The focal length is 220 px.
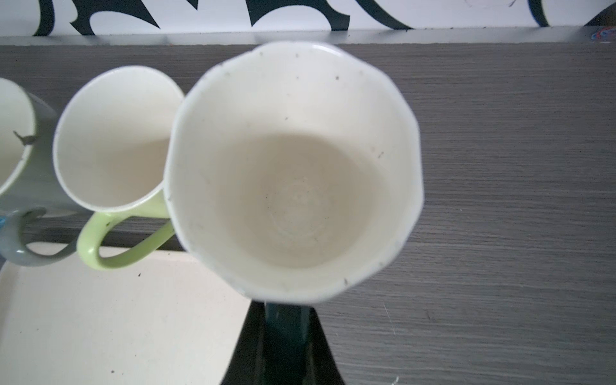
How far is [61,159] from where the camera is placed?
0.121 metres

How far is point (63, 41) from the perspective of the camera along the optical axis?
0.288 metres

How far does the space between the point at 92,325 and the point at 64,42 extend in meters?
0.333

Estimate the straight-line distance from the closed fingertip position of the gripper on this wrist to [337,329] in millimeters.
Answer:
119

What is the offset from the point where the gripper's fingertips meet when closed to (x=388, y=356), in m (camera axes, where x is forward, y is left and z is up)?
(0.089, -0.078, -0.079)

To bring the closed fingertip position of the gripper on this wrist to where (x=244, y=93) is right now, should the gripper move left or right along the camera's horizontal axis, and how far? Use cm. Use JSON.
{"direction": "left", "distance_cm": 1.9}

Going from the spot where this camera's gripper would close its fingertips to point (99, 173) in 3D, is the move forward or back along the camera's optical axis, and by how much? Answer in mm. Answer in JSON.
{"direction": "forward", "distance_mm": 37}

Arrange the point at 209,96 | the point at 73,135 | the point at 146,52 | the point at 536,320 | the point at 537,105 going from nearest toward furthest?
the point at 209,96 → the point at 73,135 → the point at 536,320 → the point at 537,105 → the point at 146,52

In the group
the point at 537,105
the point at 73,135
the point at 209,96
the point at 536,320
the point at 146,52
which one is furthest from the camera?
the point at 146,52

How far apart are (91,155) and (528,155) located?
0.359 metres

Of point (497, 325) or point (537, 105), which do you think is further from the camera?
point (537, 105)

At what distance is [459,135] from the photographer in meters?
0.217

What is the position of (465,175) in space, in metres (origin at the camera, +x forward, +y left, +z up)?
(0.209, -0.163, 0.017)

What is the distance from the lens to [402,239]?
0.064m

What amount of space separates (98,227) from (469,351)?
285mm

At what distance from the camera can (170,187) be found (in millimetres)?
65

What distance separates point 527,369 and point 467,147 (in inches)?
7.16

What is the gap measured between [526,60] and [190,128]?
1.114 ft

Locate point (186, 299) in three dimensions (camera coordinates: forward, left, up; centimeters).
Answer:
(20.1, 10.2, -9.1)

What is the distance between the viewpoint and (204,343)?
19.3 centimetres

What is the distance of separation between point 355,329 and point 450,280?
3.71 inches

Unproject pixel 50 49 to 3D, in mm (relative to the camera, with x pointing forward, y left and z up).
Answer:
(272, 312, 172)

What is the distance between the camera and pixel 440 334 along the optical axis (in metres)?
0.185

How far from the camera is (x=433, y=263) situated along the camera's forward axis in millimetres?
195

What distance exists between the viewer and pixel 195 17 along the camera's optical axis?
267mm

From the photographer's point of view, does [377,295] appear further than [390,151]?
Yes

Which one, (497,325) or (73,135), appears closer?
(73,135)
